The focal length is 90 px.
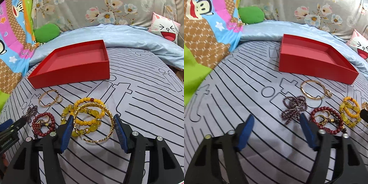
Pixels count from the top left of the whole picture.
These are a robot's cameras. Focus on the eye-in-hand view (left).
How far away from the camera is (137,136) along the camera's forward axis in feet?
0.214

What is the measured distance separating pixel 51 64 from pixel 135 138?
397 millimetres

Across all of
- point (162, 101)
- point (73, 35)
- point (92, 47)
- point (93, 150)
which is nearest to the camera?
point (93, 150)

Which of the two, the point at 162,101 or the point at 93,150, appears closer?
the point at 93,150

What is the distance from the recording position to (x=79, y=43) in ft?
1.170

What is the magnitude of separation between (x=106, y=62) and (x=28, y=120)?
233 mm

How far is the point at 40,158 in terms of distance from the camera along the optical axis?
0.344 feet

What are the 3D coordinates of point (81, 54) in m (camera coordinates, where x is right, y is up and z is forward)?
(-0.048, 0.169, 0.366)

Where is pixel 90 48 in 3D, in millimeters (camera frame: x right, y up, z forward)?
(-8, 204, 375)

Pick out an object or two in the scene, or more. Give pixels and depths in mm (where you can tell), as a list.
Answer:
- yellow bracelets (85, 111)
- red box (71, 71): 198 mm
- gold spiral bangle (109, 113)
- dark red bracelet (44, 123)
- blue blanket (136, 39): 378 mm

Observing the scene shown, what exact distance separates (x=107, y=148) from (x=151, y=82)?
0.184 metres

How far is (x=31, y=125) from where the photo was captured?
0.156 meters

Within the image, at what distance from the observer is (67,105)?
181 mm

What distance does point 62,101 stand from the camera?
190 mm

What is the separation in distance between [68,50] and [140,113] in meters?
0.398

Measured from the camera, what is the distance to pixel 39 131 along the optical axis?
136 millimetres

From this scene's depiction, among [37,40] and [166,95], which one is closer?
[166,95]

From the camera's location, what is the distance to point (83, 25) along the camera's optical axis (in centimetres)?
88.2
